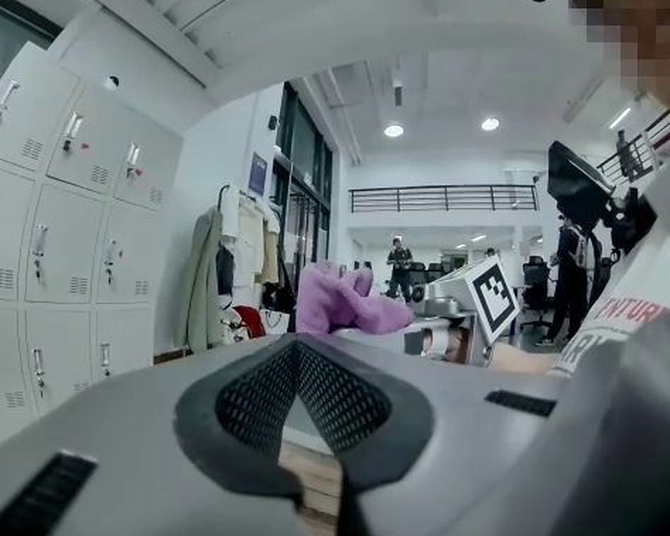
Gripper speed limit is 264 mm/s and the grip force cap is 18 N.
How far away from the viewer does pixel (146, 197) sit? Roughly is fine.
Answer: 73 cm
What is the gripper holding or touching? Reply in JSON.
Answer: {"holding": null, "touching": null}
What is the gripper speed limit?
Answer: 264 mm/s
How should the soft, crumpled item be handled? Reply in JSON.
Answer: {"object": "soft crumpled item", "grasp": "pinch a raised fold", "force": "gentle", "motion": "lift slowly so it doesn't snag"}
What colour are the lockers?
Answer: The lockers are white.
